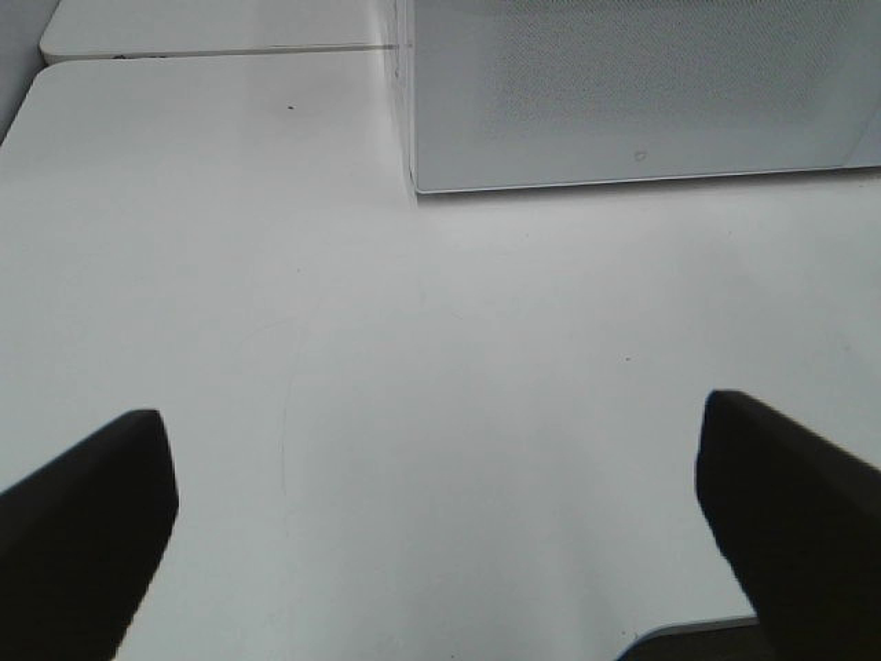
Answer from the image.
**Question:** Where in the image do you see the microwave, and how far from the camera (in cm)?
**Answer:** x=633, y=83, 48.8 centimetres

